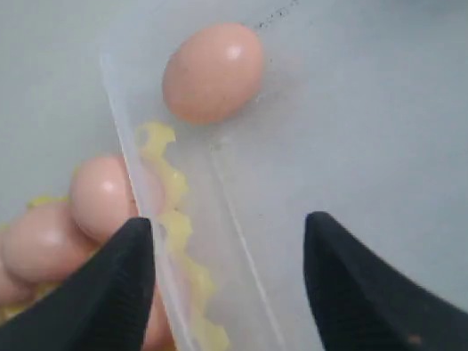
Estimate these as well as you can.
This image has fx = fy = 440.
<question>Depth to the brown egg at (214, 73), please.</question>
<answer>I'd estimate 19.5 centimetres.</answer>
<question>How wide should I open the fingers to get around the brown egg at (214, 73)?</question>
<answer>Approximately 5.4 centimetres.</answer>
